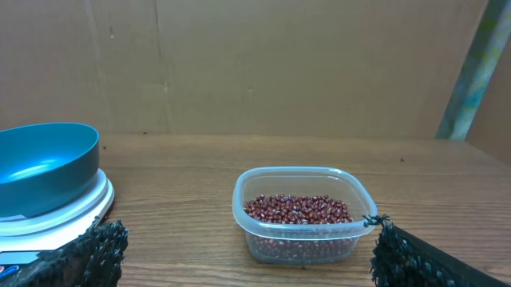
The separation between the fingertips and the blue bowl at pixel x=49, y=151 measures 43.6 cm.
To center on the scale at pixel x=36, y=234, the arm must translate left.
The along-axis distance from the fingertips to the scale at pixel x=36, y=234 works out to 15.3 cm.
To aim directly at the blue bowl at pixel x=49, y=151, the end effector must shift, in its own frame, down.
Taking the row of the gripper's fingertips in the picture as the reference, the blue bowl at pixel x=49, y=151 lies above it.
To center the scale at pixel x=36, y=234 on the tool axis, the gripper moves 25.3 cm left and 15.1 cm down.
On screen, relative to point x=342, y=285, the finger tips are higher.
